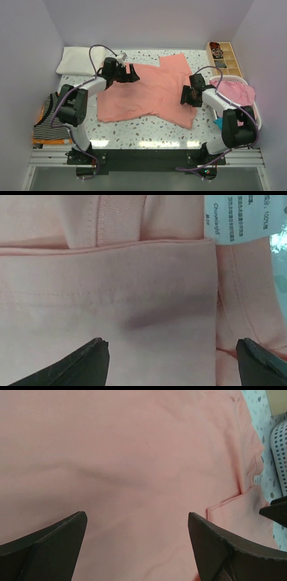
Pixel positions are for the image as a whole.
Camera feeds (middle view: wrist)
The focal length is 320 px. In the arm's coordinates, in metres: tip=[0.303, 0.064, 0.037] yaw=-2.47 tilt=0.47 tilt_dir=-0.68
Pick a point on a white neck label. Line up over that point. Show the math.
White neck label: at (244, 213)
Going straight down, the gripper lands at: (175, 323)
Gap right in the image ≈ 0.030 m
Gap up in the image ≈ 0.059 m
Image right, in the arm's axes = (cos(yaw), sin(yaw)) = (cos(-2.47), sin(-2.47)) = (-0.783, -0.622)
Image up, in the arm's axes = (-sin(yaw), cos(yaw)) = (0.622, -0.783)
Move = gap right · image right + gap up · image up = 0.030 · (-0.783, -0.622) + 0.059 · (0.622, -0.783) = (0.013, -0.065) m
Target = tip + move = (0.303, 0.064) + (0.013, -0.065) = (0.316, -0.001) m
Length of the move = √(0.013² + (-0.065)²) = 0.066 m
Lined up already (within 0.02 m)? 0.066 ≥ 0.02, so no
